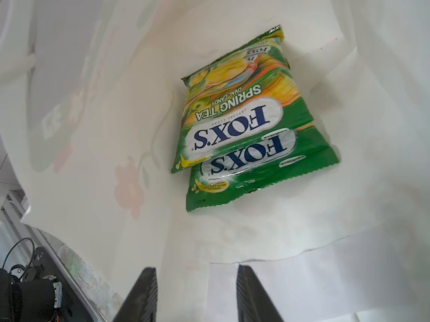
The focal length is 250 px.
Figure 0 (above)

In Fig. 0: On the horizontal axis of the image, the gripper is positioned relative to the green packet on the left.
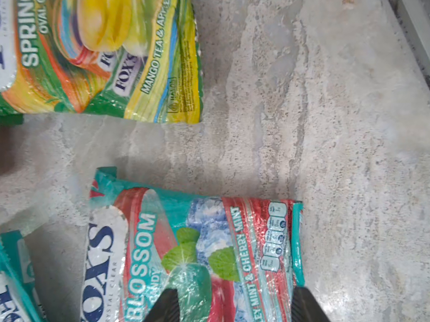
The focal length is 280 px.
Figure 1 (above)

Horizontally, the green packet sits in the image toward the left.
